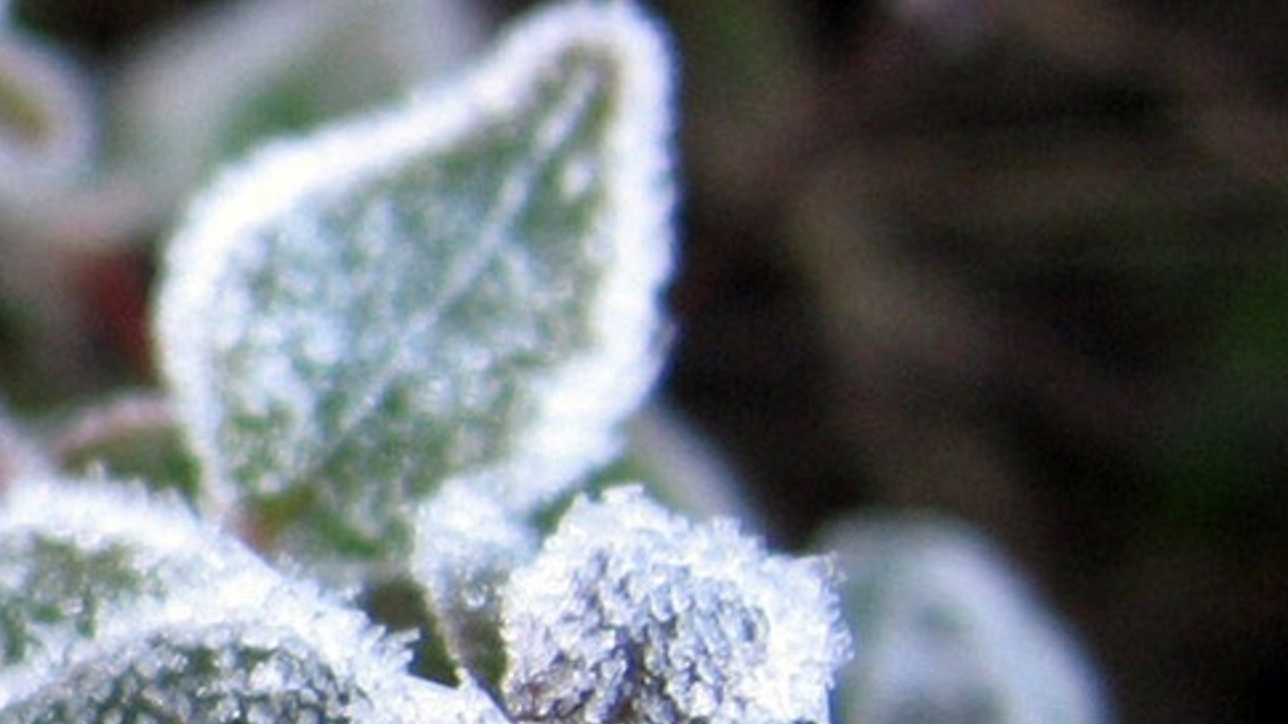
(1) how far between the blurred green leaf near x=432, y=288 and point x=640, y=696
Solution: distance from the blurred green leaf near x=432, y=288 to point x=640, y=696 is roughly 2.5 centimetres
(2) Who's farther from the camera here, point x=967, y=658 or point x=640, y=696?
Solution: Of point x=967, y=658 and point x=640, y=696, the one with the larger depth is point x=967, y=658.
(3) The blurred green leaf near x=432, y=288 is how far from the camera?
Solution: The photo places the blurred green leaf near x=432, y=288 at a depth of 13.8 centimetres.
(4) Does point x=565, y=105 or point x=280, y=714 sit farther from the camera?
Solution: Of point x=565, y=105 and point x=280, y=714, the one sitting further away is point x=565, y=105.
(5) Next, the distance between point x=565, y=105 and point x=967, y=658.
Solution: The straight-line distance between point x=565, y=105 and point x=967, y=658 is 4.2 centimetres.
